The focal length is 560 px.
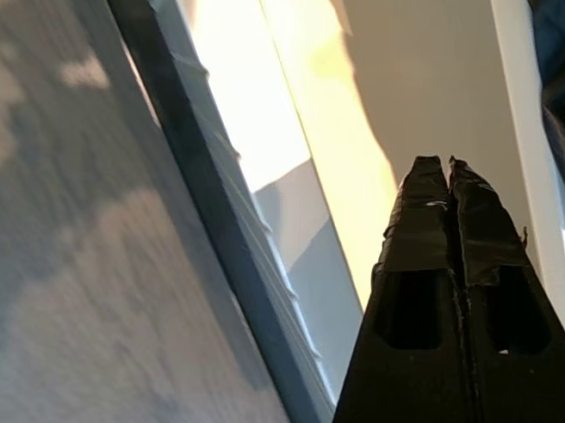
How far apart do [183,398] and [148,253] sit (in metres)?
0.172

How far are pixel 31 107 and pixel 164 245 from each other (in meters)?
0.169

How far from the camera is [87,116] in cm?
53.6

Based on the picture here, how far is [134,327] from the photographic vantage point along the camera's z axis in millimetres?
598

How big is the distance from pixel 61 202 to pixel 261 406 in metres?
0.311

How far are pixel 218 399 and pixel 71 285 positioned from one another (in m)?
0.201

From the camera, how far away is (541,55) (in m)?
0.147

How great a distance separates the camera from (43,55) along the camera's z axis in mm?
516

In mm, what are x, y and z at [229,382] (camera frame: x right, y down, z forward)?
(-56, 191, 639)

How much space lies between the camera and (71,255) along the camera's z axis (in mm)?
566

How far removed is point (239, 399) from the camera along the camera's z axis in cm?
64.8

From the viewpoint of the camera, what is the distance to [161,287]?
59.2 cm

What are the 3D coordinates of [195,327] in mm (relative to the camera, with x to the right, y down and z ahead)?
(-88, 124, 613)

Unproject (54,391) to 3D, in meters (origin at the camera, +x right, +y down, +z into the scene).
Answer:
(-0.220, 0.178, 0.596)

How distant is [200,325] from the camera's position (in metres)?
0.613

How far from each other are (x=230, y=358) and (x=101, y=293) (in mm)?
152

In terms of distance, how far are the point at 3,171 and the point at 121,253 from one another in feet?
0.399

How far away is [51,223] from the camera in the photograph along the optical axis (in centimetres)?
55.4
